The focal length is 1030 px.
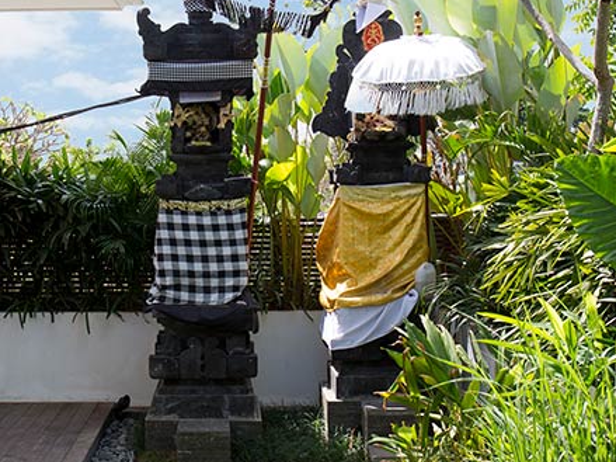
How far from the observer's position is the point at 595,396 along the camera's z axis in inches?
117

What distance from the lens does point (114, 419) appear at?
609cm

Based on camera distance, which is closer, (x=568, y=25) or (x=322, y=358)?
(x=322, y=358)

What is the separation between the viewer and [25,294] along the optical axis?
637 centimetres

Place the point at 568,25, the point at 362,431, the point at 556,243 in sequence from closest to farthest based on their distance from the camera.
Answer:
the point at 556,243, the point at 362,431, the point at 568,25

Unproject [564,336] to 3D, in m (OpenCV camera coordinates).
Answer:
(0.76, 0.31, 3.13)

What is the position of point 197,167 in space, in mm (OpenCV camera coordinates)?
(-597, -339, 5504)

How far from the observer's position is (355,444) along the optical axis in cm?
520

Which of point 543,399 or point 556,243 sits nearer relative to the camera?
point 543,399

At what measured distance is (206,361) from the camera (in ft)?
18.0

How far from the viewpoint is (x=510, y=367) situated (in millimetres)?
3644

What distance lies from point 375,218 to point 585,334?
2534mm

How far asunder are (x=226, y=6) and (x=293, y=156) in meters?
1.56

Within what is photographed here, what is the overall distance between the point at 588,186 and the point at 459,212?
9.38ft

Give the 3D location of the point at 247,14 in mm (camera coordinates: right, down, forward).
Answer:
(-324, -1155, 5469)

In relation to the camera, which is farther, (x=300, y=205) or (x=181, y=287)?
(x=300, y=205)

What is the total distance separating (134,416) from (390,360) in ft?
5.34

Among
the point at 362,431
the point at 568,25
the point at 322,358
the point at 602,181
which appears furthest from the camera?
the point at 568,25

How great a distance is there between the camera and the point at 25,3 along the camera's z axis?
8.37 metres

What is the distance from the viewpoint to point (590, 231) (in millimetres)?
2888

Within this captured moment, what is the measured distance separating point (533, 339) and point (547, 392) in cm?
33

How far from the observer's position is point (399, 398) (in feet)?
14.8

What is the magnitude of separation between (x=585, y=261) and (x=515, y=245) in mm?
420
